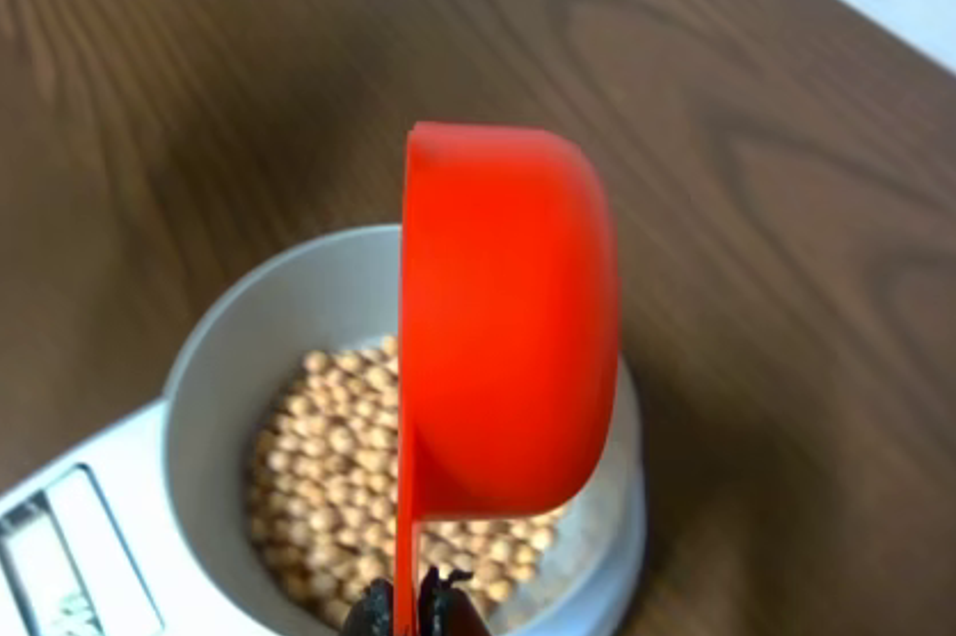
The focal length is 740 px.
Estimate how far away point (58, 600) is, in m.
0.241
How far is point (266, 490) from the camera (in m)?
0.219
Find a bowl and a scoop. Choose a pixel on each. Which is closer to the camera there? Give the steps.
Bowl: at (314, 303), depth ≈ 22.4 cm
Scoop: at (506, 307), depth ≈ 9.6 cm
Comparison: 9.6 < 22.4
Closer: scoop
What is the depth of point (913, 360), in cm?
27.7
